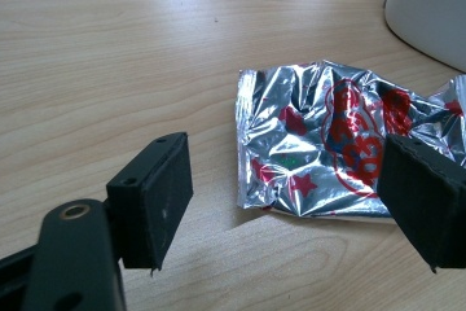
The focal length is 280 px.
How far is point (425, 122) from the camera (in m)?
0.17
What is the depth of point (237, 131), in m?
0.16
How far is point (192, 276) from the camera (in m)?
0.13
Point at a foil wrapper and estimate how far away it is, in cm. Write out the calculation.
Position in the image: (320, 109)
Opposite edges: (359, 69), (359, 219)
Span in pixels = 219 − 69 = 150 px
Real span ≈ 9.2 cm
Depth = focal length × real span ÷ span in pixels = 280 × 9.2 ÷ 150 = 17.2 cm
